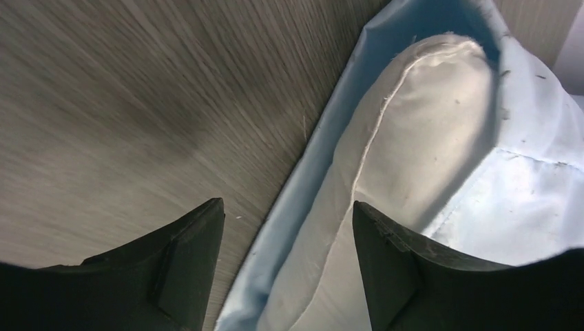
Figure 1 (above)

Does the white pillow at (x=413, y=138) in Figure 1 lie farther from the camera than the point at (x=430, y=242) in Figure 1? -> yep
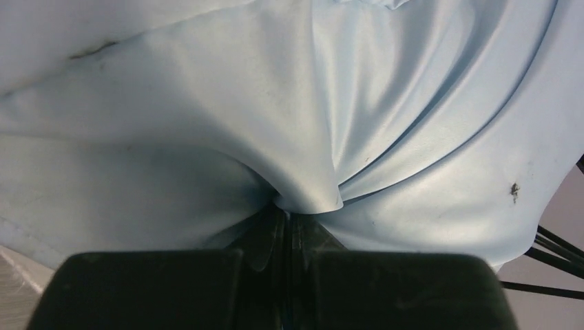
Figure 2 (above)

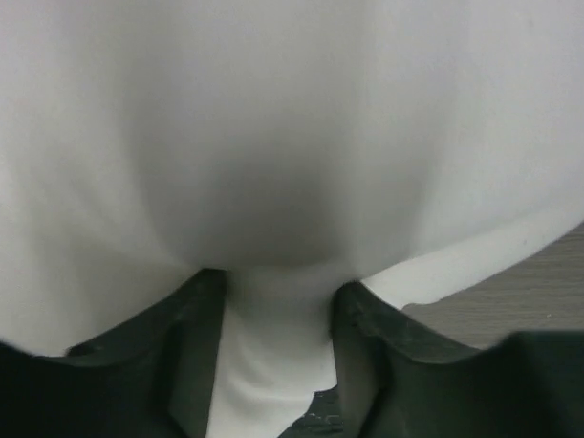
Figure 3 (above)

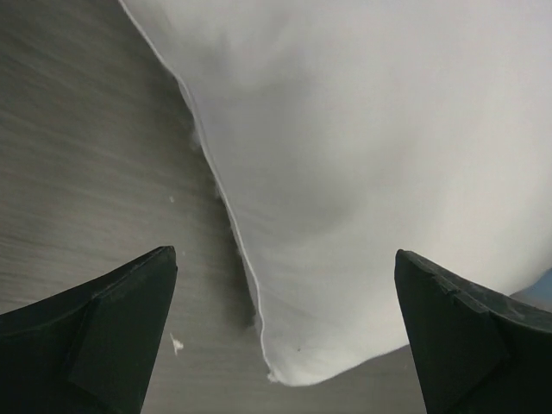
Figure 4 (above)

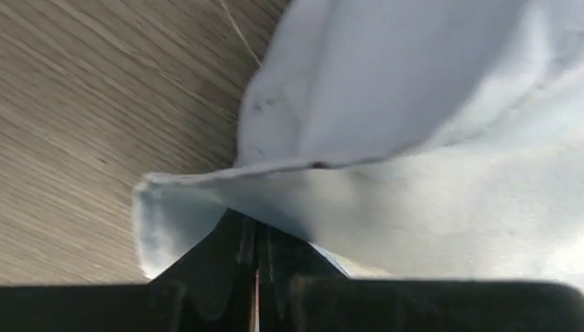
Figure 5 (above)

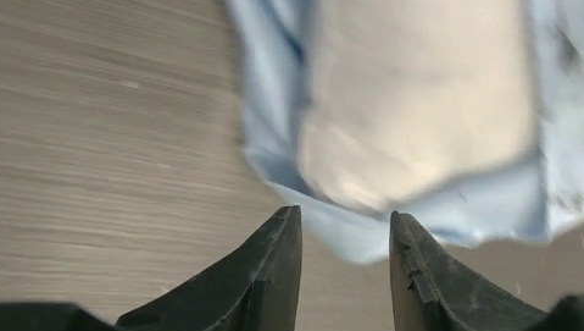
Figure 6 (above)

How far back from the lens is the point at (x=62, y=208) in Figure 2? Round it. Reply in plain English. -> Roughly 0.11 metres from the viewpoint.
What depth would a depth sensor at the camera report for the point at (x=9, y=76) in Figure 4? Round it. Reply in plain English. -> 0.22 metres or so.
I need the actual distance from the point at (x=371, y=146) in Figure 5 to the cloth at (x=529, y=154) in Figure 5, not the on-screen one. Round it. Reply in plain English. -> The distance is about 0.06 metres.
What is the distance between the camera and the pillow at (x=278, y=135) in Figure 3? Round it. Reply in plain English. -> Looks like 0.12 metres.
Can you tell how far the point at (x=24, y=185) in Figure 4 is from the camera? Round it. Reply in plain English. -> The camera is 0.24 metres from the point at (x=24, y=185) in Figure 4.
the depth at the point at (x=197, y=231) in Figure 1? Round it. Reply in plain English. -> Approximately 0.11 metres.
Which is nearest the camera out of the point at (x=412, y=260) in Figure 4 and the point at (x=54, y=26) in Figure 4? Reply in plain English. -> It looks like the point at (x=412, y=260) in Figure 4 is nearer.
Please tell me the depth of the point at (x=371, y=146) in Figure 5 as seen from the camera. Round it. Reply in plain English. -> Approximately 0.15 metres.
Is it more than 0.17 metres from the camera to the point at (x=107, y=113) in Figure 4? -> yep
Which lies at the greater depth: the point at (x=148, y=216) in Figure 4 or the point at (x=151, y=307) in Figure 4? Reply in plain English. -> That's the point at (x=148, y=216) in Figure 4.
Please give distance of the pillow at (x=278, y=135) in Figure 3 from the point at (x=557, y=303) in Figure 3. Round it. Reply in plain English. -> approx 0.32 metres
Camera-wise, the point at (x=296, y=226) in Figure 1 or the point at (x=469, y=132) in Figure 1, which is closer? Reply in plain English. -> The point at (x=469, y=132) in Figure 1, by the look of it.
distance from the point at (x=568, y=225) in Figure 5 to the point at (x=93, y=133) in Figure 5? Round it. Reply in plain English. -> About 0.17 metres apart.
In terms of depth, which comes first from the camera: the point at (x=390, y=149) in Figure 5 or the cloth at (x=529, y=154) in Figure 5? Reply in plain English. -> The point at (x=390, y=149) in Figure 5 is closest.
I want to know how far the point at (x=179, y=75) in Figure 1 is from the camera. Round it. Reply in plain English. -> Maybe 0.14 metres.
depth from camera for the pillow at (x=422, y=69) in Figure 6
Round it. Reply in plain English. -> Estimated at 0.20 metres.
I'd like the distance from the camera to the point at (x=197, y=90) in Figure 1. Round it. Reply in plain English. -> Estimated at 0.15 metres.
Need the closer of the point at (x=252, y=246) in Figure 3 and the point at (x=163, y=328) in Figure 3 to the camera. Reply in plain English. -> The point at (x=163, y=328) in Figure 3 is closest.
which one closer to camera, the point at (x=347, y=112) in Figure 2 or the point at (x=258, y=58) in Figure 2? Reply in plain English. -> The point at (x=258, y=58) in Figure 2 is in front.
